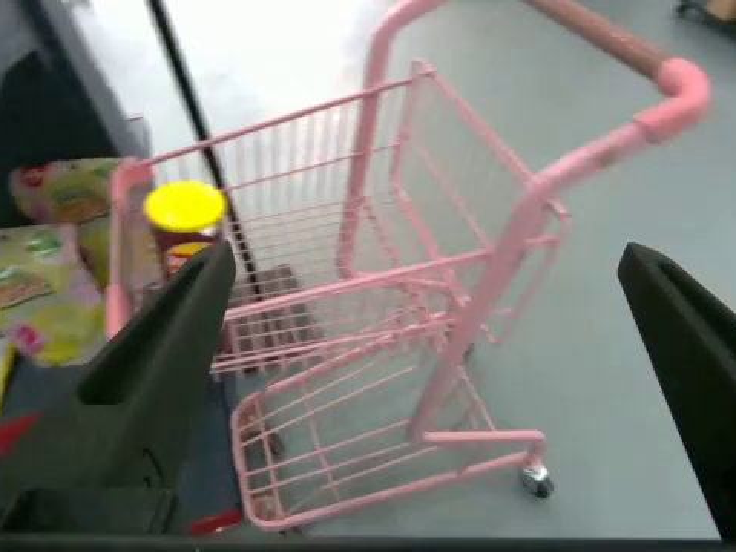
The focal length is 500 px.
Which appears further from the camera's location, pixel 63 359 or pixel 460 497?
pixel 460 497

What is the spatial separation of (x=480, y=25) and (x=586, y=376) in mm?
2166

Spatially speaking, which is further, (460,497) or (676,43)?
(676,43)

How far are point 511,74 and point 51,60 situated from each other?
2.14 metres

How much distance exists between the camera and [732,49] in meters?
2.31

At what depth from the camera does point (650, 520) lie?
3.525 ft

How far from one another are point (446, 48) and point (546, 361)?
6.077 ft

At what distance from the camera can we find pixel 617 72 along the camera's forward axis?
7.645 ft

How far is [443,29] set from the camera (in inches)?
106.20

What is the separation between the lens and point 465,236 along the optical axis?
167.1 centimetres

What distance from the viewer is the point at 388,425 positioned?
118.4cm

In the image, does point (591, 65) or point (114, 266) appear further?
point (591, 65)

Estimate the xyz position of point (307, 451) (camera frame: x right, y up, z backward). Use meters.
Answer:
(-0.134, -0.395, -1.140)

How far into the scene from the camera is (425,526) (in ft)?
3.53

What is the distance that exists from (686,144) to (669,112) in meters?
1.81

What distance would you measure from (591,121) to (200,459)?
197.5 cm

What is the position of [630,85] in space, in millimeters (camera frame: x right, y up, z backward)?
(1205, 874, -2267)

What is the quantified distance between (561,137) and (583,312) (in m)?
0.94

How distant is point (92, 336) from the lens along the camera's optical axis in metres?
0.70

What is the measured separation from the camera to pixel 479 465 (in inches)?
40.08

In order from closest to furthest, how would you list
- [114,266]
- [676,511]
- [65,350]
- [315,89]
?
1. [114,266]
2. [65,350]
3. [676,511]
4. [315,89]

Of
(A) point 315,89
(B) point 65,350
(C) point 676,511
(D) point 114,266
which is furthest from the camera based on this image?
(A) point 315,89

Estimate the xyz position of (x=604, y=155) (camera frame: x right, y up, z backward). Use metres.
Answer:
(0.206, 0.104, -0.432)
